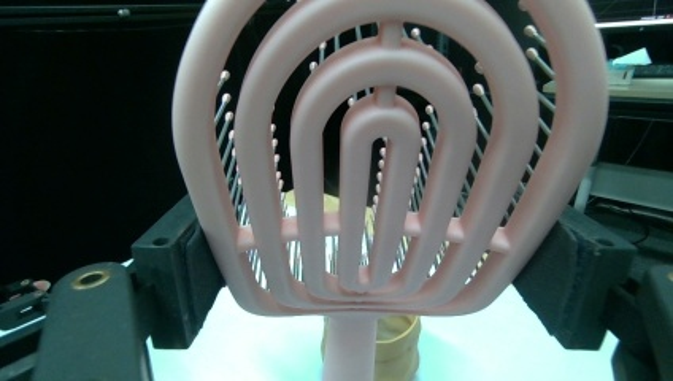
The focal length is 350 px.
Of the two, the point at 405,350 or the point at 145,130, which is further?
the point at 145,130

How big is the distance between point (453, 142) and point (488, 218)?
0.020 meters

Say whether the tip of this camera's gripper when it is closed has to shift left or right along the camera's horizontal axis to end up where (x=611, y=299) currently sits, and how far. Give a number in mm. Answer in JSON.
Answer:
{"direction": "right", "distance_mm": 46}

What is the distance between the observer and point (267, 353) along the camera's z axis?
33.3cm

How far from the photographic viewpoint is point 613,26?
117.2 cm

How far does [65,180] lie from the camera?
36.02 inches

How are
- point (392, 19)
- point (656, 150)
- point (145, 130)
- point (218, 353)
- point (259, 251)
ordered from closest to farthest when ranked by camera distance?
point (392, 19) → point (259, 251) → point (218, 353) → point (145, 130) → point (656, 150)

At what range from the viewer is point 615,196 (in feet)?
4.550

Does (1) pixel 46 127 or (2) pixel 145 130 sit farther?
(2) pixel 145 130

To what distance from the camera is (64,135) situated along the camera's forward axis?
889 mm

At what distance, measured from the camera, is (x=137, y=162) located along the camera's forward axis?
104.0cm

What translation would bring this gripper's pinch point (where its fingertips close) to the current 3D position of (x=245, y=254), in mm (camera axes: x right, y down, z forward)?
(-31, 9, -30)

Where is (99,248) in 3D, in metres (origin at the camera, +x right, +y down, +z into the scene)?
(-0.706, 0.174, 1.022)

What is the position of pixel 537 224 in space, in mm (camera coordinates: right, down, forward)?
(42, 7, 72)

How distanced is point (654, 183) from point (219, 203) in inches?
69.32

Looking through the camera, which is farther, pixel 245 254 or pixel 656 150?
pixel 656 150

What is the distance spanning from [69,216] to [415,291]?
114.4 centimetres

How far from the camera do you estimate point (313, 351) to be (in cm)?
33.0

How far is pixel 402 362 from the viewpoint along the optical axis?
0.860ft

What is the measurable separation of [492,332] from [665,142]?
1456mm

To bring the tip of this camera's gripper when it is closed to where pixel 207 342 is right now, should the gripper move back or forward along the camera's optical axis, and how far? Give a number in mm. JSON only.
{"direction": "forward", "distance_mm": 238}

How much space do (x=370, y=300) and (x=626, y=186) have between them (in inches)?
67.46

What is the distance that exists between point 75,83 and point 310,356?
954mm

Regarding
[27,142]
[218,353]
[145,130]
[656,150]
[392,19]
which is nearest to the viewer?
[392,19]

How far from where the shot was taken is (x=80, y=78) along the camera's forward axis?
0.884 m

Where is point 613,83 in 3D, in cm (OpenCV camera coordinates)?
(78.2, -30.1, 96.4)

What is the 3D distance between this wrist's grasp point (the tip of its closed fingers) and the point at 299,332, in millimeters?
281
